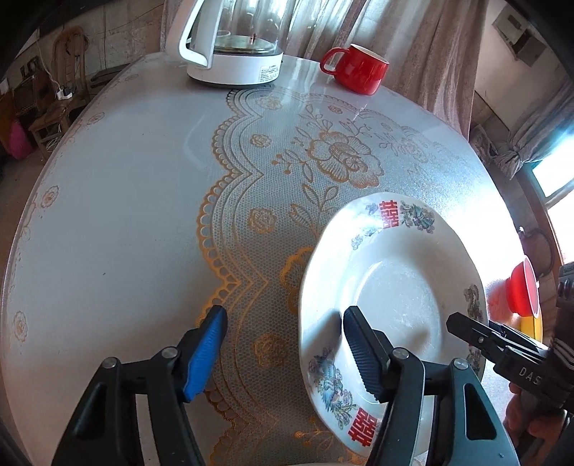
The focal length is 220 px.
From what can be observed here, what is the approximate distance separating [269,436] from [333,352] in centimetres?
7.1

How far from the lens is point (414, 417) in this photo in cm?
4.2

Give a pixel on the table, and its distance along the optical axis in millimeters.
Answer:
(125,214), 130 millimeters

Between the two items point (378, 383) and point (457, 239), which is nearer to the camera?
point (378, 383)

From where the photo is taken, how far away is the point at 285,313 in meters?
0.135

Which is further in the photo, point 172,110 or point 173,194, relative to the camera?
point 172,110

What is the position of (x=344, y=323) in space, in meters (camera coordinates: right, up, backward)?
(0.032, -0.040, -0.112)

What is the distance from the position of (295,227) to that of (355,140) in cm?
15.9

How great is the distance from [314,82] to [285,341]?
371 millimetres

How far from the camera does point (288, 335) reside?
130 mm

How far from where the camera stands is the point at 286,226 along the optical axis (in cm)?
16.0

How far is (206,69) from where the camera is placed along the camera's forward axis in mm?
182

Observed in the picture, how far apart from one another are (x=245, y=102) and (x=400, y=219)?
210mm

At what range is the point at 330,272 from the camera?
118 mm

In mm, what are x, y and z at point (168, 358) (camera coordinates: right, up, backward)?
(-45, -42, -69)

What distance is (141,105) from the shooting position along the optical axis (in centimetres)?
17.7

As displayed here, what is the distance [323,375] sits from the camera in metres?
0.093

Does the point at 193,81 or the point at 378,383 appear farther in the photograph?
the point at 193,81
